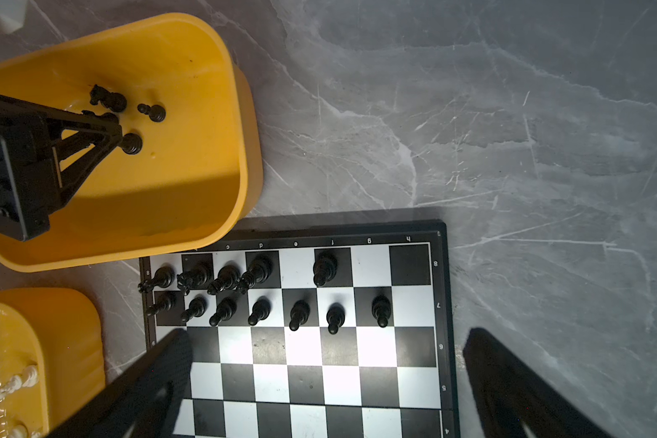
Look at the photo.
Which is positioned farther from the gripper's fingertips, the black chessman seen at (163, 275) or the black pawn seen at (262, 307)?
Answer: black chessman
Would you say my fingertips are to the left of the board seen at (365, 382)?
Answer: Yes
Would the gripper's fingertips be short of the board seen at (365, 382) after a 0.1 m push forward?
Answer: No
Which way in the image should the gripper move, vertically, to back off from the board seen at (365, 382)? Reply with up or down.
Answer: up
